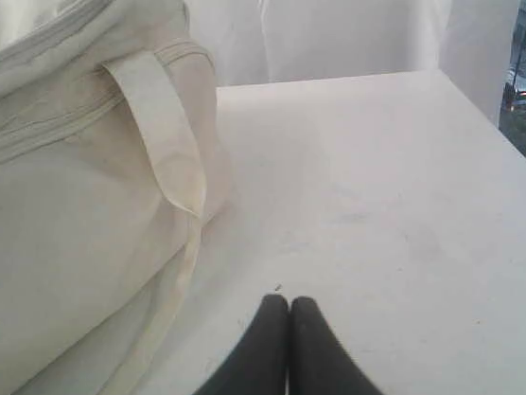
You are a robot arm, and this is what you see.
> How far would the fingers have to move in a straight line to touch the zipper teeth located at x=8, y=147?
22 cm
